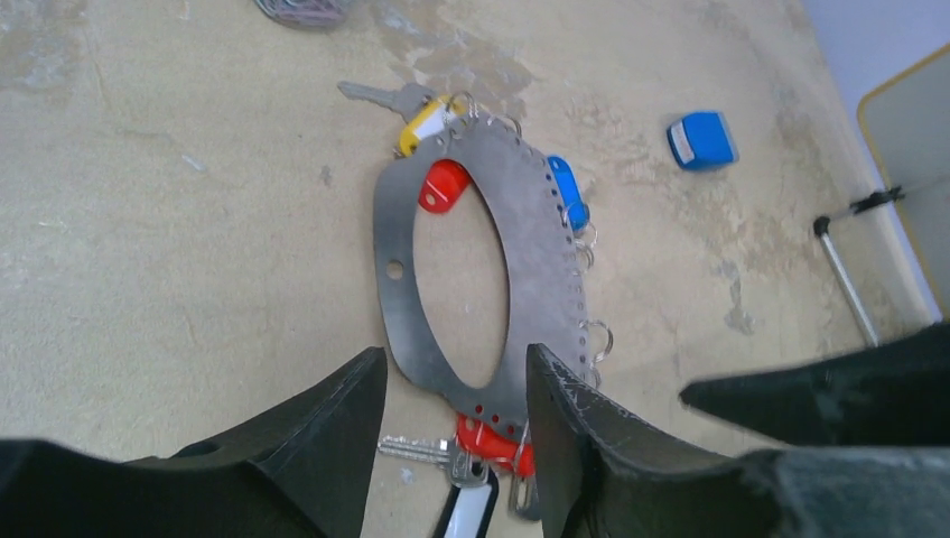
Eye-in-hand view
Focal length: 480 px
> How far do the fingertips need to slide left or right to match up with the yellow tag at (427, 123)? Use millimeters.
20 mm to the left or so.
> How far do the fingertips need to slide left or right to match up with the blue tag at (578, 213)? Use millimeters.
64 mm to the right or so.
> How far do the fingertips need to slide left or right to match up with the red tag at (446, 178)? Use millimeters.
11 mm to the left or so.
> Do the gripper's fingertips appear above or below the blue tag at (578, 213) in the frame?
The gripper's fingertips appear below the blue tag at (578, 213) in the frame.
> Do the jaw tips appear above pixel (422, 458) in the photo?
Yes.
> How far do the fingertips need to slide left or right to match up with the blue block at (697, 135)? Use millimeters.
166 mm to the right or so.
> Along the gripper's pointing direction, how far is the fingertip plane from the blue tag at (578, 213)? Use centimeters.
Estimated 13.5 cm.
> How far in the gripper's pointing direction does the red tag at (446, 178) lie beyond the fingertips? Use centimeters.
12.2 cm along the approach axis.
